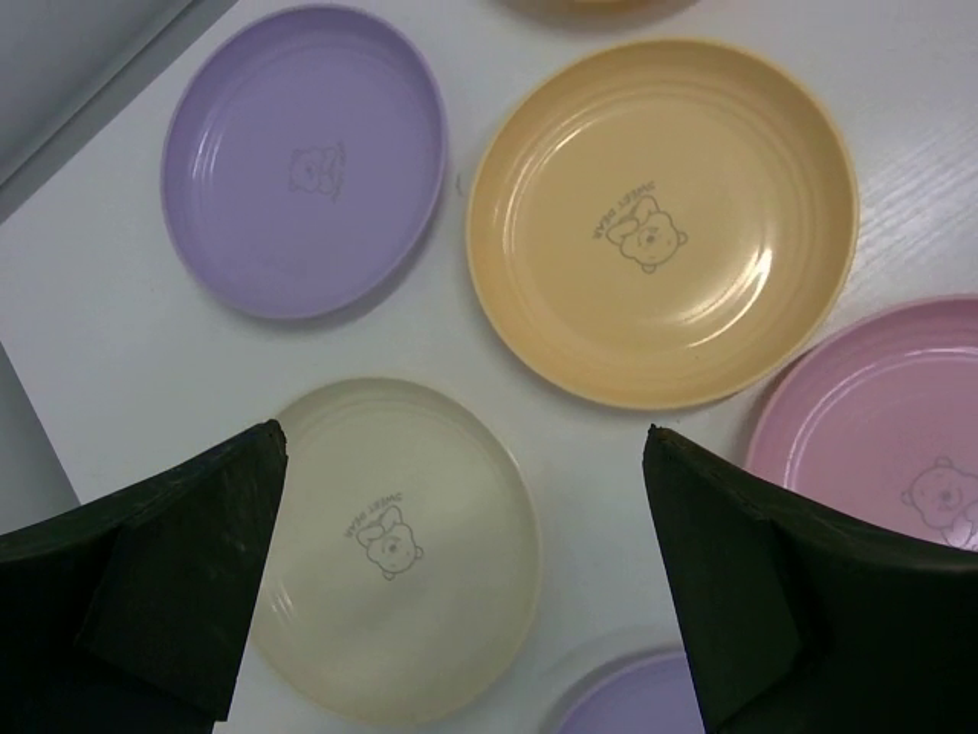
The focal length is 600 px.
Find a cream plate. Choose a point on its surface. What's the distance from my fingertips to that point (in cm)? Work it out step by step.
Where the fingertips would meet: at (467, 442), depth ≈ 14.9 cm
Cream plate: at (663, 207), depth ≈ 33.3 cm
Ahead = object depth - fingertip depth = 33.3 - 14.9 = 18.4 cm
Right of the fingertips ≈ 10.1 cm
Down from the fingertips ≈ -10.8 cm
Straight-line distance = sqrt(ahead^2 + right^2 + down^2) = sqrt(18.4^2 + 10.1^2 + (-10.8)^2) = 23.6 cm
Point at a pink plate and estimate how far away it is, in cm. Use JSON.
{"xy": [867, 428], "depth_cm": 30.1}
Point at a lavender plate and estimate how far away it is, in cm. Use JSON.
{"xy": [303, 159], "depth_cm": 39.0}
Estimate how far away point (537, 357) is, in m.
0.330
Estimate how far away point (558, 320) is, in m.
0.341
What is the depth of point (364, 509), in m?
0.363
